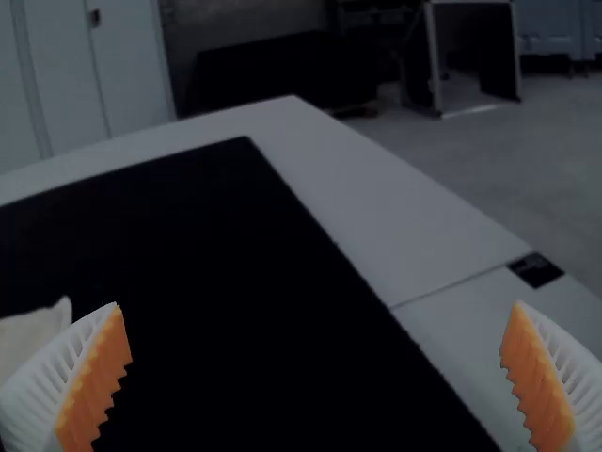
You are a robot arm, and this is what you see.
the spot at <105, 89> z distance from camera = 310.8 cm
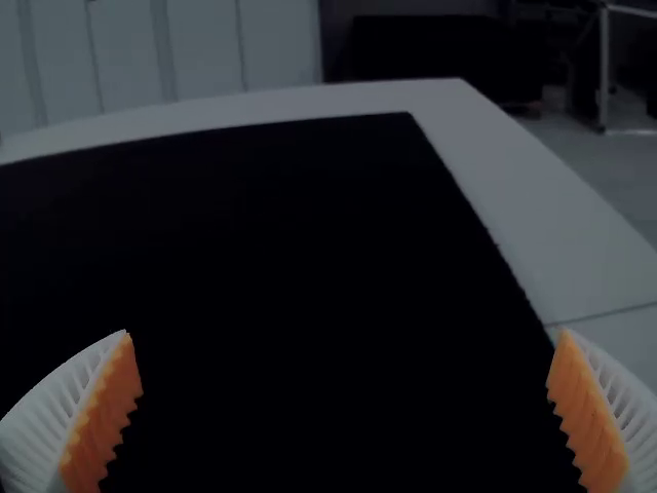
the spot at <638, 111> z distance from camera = 338.6 cm
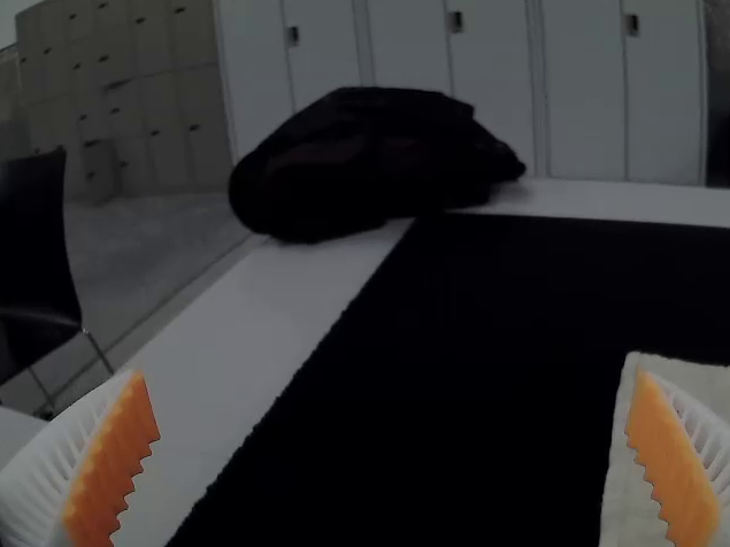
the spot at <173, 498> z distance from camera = 42.4 cm
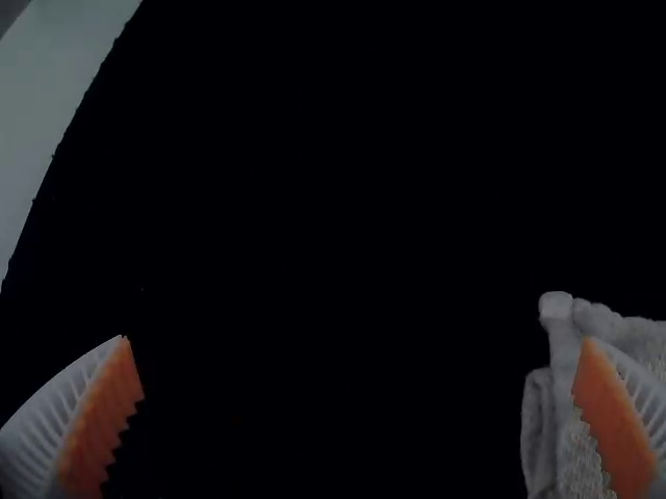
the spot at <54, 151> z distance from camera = 32.2 cm
